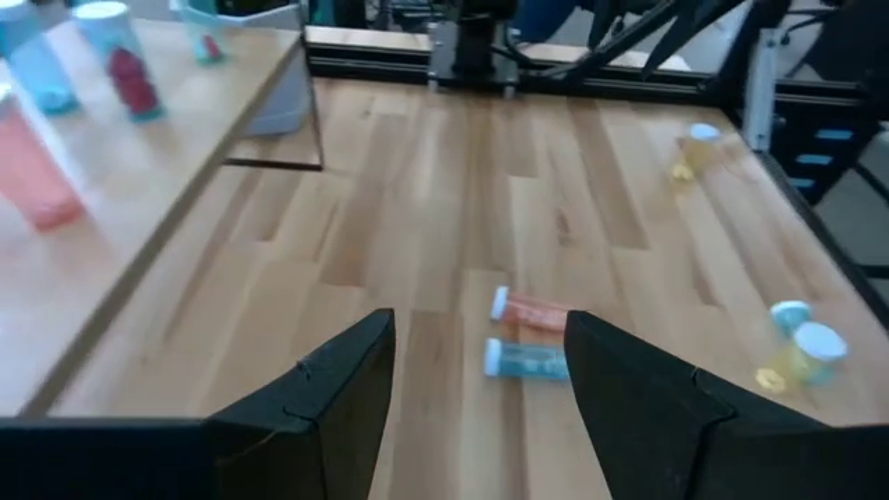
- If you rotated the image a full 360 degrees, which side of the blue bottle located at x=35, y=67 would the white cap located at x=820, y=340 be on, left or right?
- right
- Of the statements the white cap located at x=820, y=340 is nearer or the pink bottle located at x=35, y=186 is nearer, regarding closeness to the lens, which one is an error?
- the white cap is nearer
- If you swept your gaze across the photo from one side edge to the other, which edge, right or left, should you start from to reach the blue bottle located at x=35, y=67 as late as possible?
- right
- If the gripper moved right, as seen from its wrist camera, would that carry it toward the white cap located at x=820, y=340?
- yes
